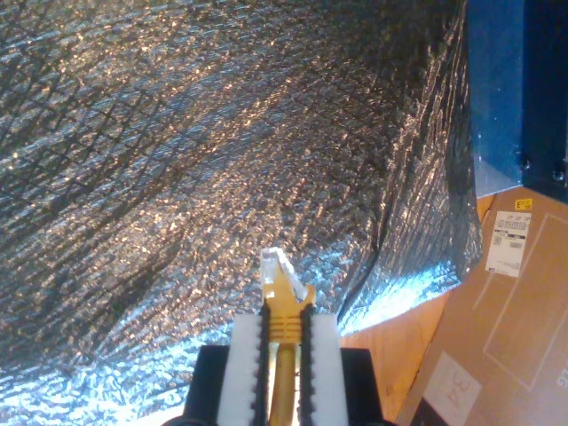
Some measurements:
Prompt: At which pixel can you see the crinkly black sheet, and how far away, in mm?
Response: 196,169, 292 millimetres

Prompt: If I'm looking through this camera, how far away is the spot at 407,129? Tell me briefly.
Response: The spot at 407,129 is at a depth of 338 millimetres.

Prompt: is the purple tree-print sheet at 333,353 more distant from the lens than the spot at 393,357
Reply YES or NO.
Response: I can't answer that: there isn't a purple tree-print sheet in the photo.

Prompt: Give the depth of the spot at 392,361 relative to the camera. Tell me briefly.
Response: The camera depth at the spot at 392,361 is 2171 millimetres.

